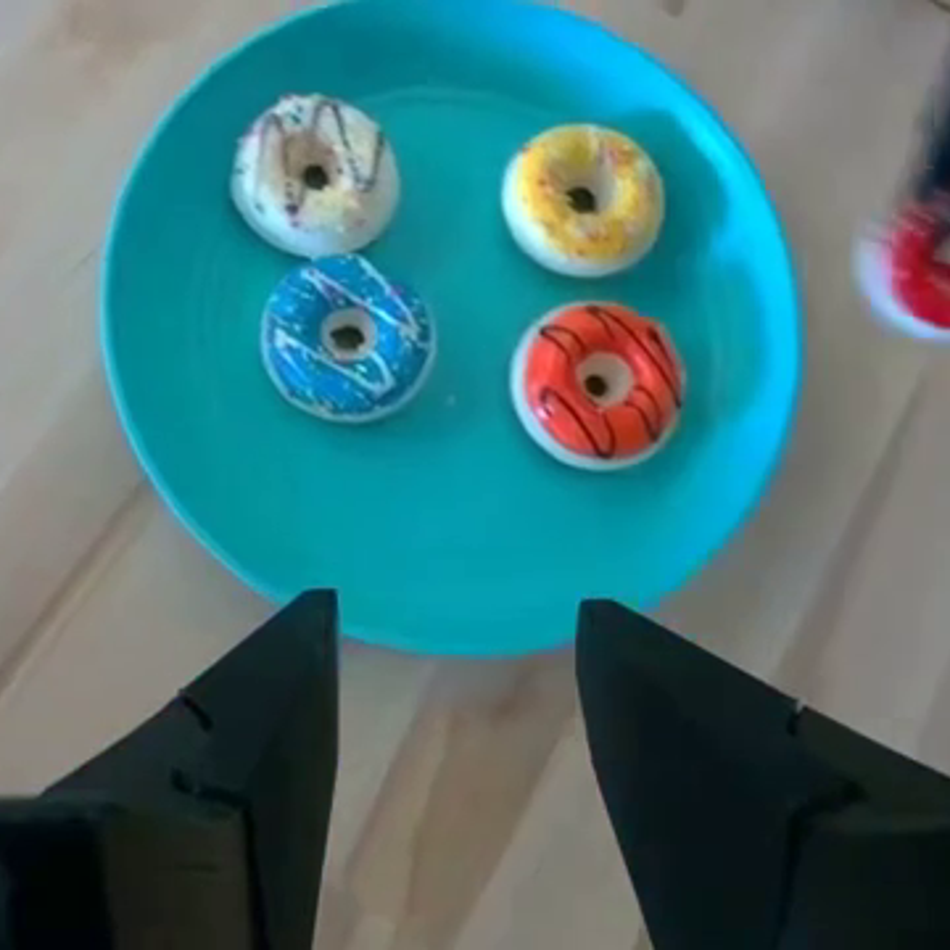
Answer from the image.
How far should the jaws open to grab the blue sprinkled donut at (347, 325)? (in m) The span of the blue sprinkled donut at (347, 325) from edge to edge is 0.048 m.
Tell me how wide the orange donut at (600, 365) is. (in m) A grasp on the orange donut at (600, 365) requires a jaw opening of about 0.049 m.
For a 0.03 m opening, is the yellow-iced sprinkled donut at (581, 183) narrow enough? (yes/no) no
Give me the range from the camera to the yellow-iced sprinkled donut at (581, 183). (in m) The yellow-iced sprinkled donut at (581, 183) has a depth from the camera of 0.261 m.
